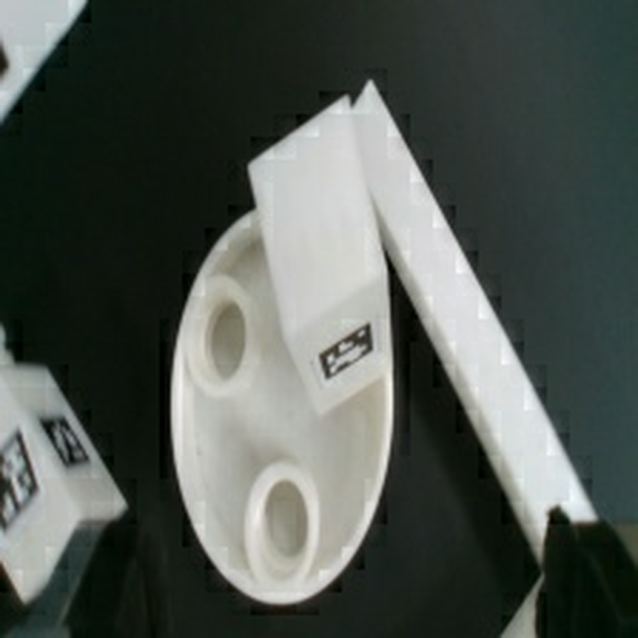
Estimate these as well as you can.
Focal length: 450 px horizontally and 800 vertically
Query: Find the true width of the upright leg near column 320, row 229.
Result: 4cm
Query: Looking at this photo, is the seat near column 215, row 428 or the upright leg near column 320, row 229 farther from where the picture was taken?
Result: The seat
